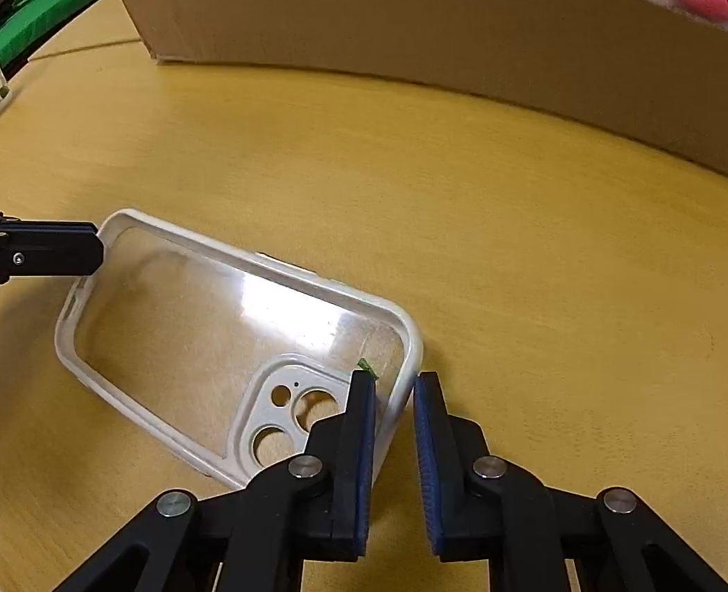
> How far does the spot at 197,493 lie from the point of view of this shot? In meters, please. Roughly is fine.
0.13 m
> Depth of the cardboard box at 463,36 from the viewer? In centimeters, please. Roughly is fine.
18 cm
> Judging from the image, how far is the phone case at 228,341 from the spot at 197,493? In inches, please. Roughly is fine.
2 in
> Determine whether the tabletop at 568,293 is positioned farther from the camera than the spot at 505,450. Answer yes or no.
Yes
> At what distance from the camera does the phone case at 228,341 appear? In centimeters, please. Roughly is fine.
16 cm
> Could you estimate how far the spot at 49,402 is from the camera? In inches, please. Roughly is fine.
6 in
